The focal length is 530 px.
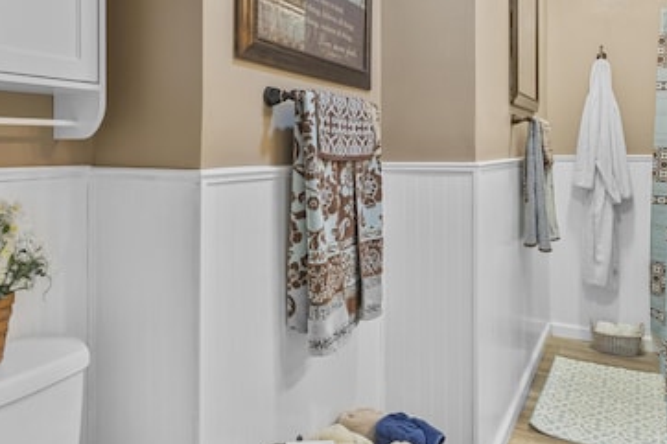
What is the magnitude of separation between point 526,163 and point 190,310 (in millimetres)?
2003

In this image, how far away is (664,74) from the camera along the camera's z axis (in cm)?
237

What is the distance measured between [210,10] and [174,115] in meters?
0.25

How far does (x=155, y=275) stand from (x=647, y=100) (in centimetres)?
313

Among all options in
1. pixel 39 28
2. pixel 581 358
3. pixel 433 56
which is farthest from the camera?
pixel 581 358

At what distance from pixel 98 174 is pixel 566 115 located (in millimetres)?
3028

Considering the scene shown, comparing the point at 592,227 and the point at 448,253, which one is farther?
the point at 592,227

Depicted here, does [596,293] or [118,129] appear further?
[596,293]

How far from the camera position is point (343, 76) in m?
1.68

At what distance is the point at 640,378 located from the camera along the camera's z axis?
9.58 feet

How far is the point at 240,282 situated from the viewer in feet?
4.21

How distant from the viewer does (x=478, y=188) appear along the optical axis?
1.86 metres

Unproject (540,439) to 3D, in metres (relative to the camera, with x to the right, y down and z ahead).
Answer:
(0.89, 0.91, 2.40)

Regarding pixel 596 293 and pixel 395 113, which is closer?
pixel 395 113

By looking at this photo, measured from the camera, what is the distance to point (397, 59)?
1931 millimetres

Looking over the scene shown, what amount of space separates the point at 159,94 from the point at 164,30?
5.8 inches

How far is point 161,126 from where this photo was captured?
1182 millimetres

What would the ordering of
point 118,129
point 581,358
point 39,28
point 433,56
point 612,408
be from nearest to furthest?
1. point 39,28
2. point 118,129
3. point 433,56
4. point 612,408
5. point 581,358

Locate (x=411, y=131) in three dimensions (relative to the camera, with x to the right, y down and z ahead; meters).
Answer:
(0.29, -0.35, 1.95)

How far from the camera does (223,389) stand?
1.25 metres

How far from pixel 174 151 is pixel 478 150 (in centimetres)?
112

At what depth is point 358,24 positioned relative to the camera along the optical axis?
68.5 inches

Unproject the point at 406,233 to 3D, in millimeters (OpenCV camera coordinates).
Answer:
(271, 32, 1991)
